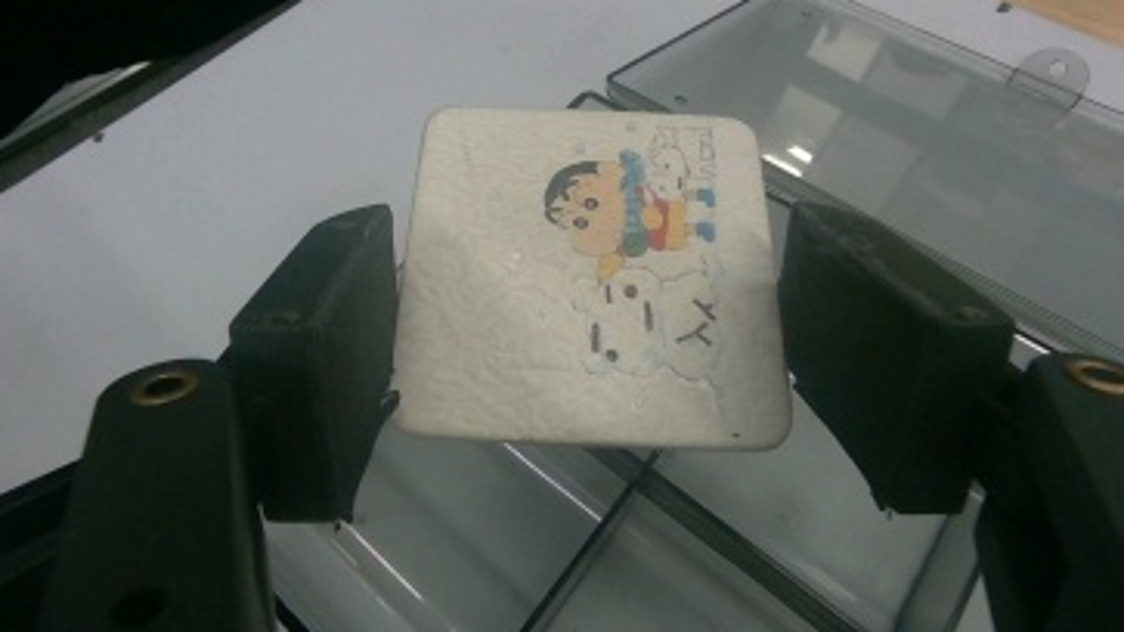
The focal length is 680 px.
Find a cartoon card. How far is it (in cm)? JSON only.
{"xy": [589, 320], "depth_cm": 9.1}
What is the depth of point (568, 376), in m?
0.088
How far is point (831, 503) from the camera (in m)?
0.152
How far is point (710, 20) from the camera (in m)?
0.240
